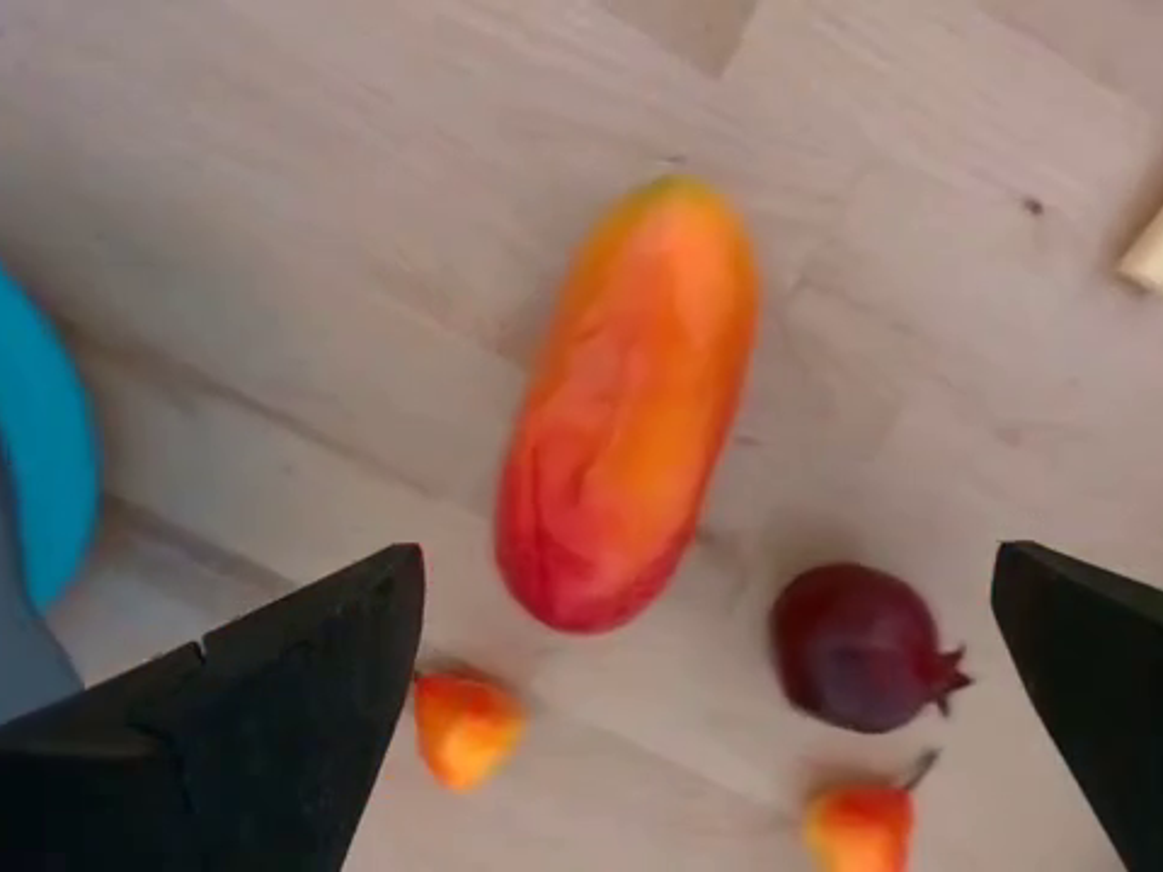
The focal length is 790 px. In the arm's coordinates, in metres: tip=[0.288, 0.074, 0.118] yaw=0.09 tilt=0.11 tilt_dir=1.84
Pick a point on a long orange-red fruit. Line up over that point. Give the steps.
Long orange-red fruit: at (628, 398)
Where the gripper would land: (684, 446)
Offset right in the picture ≈ -0.013 m
Offset up in the picture ≈ 0.011 m
Picture right, in the arm's axes = (cos(yaw), sin(yaw)) = (cos(0.09), sin(0.09)) = (0.996, 0.090)
Picture up, in the arm's axes = (-sin(yaw), cos(yaw)) = (-0.090, 0.996)
Move = offset right × picture right + offset up × picture up = -0.013 × (0.996, 0.090) + 0.011 × (-0.090, 0.996) = (-0.014, 0.010) m
Goal = tip + move = (0.288, 0.074) + (-0.014, 0.010) = (0.274, 0.084) m
Length of the move = √((-0.014)² + 0.010²) = 0.017 m
Lined up before the move (within 0.02 m)? 0.017 < 0.02, so yes
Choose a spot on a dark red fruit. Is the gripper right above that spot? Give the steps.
Dark red fruit: at (861, 647)
Where the gripper would land: (684, 446)
Offset right in the picture ≈ 0.048 m
Offset up in the picture ≈ -0.059 m
Picture right, in the arm's axes = (cos(yaw), sin(yaw)) = (cos(0.09), sin(0.09)) = (0.996, 0.090)
Picture up, in the arm's axes = (-sin(yaw), cos(yaw)) = (-0.090, 0.996)
Move = offset right × picture right + offset up × picture up = 0.048 × (0.996, 0.090) + (-0.059) × (-0.090, 0.996) = (0.053, -0.054) m
Goal = tip + move = (0.288, 0.074) + (0.053, -0.054) = (0.341, 0.020) m
Length of the move = √(0.053² + (-0.054)²) = 0.076 m
Lined up (within 0.02 m)? 0.076 ≥ 0.02, so no
